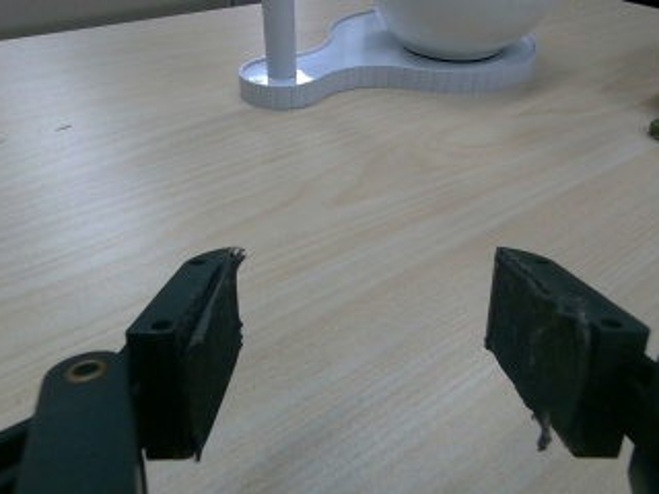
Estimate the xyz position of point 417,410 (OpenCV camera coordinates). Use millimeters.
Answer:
(26, 49, 134)

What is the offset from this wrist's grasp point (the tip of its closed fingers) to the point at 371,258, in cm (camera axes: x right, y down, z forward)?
(0.8, -0.3, 7.1)

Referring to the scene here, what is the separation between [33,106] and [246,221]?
0.190 m

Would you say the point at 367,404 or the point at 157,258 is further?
the point at 157,258

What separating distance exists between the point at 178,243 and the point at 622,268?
18.5 cm

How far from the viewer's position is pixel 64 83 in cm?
31.0

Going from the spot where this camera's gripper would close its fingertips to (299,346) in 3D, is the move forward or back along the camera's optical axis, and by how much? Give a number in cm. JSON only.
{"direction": "forward", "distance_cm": 3.6}

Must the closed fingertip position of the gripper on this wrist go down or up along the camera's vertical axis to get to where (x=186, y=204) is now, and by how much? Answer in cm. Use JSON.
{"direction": "up", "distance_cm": 2.7}

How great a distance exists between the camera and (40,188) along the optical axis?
0.705 ft

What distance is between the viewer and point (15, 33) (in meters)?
1.238

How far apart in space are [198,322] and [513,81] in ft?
1.066

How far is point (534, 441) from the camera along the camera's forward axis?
0.128 metres

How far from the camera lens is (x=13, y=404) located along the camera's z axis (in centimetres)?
13.1

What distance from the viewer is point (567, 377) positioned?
7.4 cm

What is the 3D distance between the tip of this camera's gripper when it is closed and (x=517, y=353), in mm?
39

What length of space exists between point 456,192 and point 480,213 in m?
0.019

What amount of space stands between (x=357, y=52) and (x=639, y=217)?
0.215m

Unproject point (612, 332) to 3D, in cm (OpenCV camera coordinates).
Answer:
(4.3, 1.3, 6.7)

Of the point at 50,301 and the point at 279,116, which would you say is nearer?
the point at 50,301

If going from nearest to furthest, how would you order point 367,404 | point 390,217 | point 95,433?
point 95,433
point 367,404
point 390,217

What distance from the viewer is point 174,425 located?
68 mm

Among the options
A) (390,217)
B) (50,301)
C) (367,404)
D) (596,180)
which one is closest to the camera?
(367,404)

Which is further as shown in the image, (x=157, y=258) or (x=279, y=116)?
(x=279, y=116)

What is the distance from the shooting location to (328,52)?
0.326 m

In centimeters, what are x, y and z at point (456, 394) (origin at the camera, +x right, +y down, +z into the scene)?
(3.9, 4.6, 13.8)

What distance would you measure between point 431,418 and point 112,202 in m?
0.167

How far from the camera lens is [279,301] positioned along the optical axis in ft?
0.541
